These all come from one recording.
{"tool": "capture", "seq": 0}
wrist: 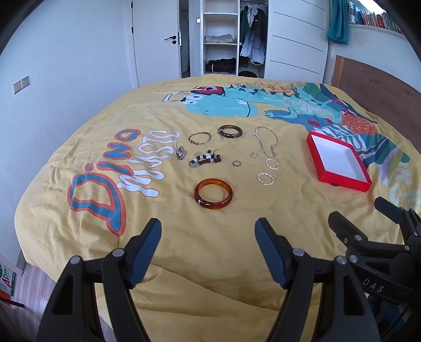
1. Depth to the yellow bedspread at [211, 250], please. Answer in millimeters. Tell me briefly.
Roughly 238 mm.
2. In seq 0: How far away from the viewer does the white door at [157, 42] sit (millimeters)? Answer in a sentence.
I'd estimate 1412 mm.
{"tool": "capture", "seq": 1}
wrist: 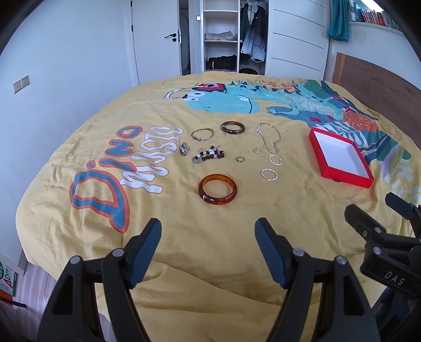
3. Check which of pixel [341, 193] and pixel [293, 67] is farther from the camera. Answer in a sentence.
Pixel [293, 67] lies farther out.
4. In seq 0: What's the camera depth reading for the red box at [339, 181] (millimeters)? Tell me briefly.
Close to 327 mm.
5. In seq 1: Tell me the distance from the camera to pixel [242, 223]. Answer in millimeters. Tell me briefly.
265 mm.
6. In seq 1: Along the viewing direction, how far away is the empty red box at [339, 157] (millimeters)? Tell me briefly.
Looks like 404 mm.
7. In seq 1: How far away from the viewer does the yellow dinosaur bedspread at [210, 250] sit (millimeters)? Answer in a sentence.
Its depth is about 234 mm.
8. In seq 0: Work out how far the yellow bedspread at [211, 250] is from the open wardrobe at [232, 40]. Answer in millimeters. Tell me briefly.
Just about 1867 mm.
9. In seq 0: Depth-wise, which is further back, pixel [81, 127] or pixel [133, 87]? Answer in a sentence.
Pixel [133, 87] is deeper.
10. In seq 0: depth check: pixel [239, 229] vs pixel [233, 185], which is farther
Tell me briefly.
Pixel [233, 185].
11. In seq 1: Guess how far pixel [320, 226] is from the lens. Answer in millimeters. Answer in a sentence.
The camera is 254 mm from pixel [320, 226].
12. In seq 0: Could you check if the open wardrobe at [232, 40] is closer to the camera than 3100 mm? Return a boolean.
True
